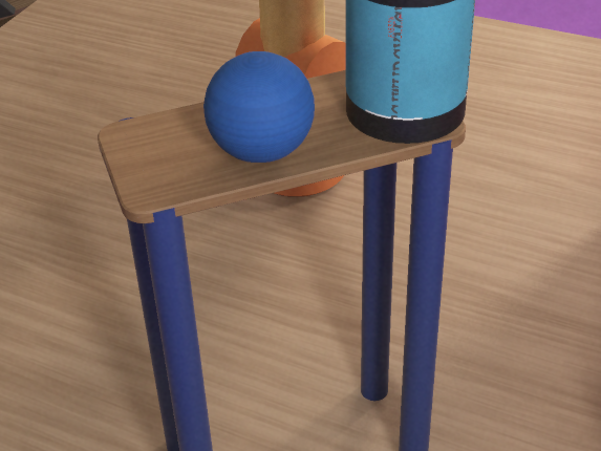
Prompt: Does the spot at pixel 161,93 sit beyond the 800 millimetres mark from the camera? (Y/N)
Response: Y

Prompt: camera to the ball located at 259,107 distance pls
Response: 500 millimetres

Prompt: How far from the camera would you say the spot at pixel 181,405 is?
Response: 607 millimetres

Prompt: What's the distance from my viewpoint to the spot at pixel 300,2?
Response: 860 millimetres

Prompt: How far is the spot at pixel 280,176 from me, looking through this camera?
Response: 530 millimetres

Prompt: Is the spot at pixel 122,178 nearer the camera than the spot at pixel 430,378 is? (Y/N)
Response: Y

